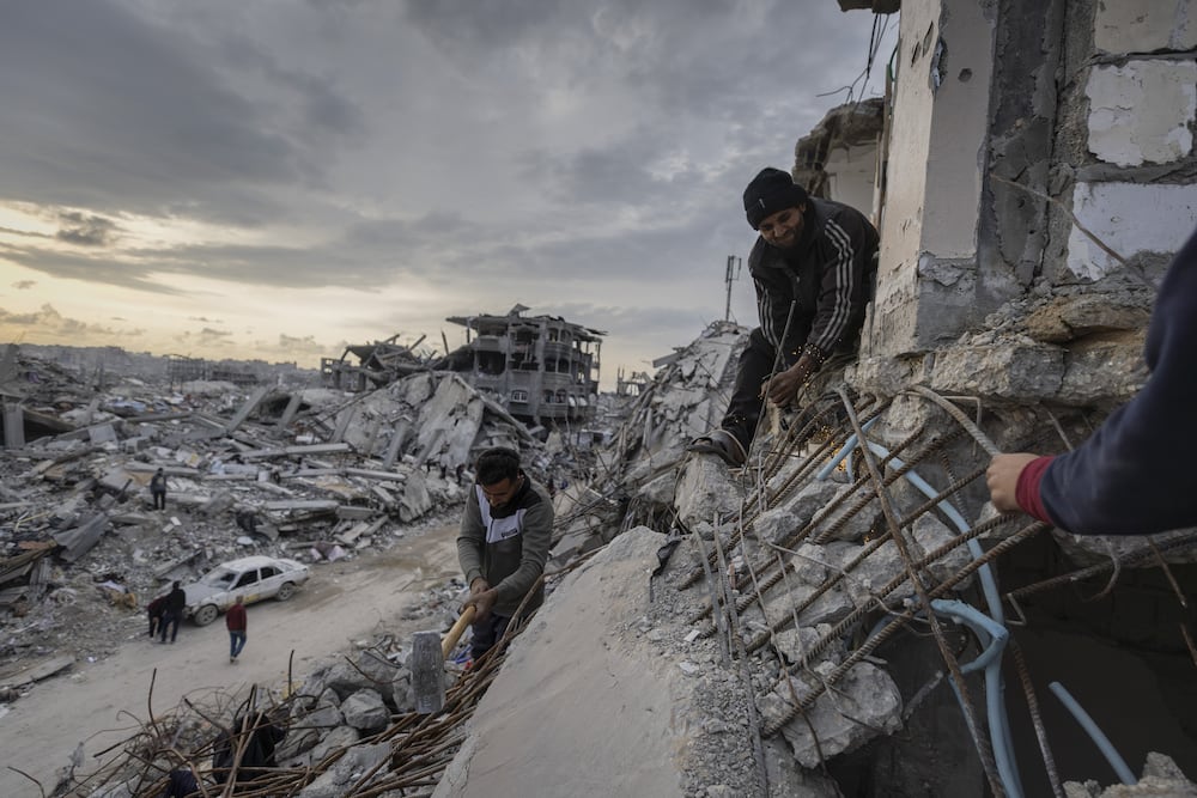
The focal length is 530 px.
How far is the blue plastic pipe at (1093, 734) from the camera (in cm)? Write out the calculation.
Edge pixels: (1053, 681), (1134, 784)
Real size: about 40.0 cm
Size in the image = sqrt((1134 - 1053)^2 + (784 - 681)^2) = 131 px
Depth = focal length * real size / size in the image = 530 * 40.0 / 131 = 161.8 cm
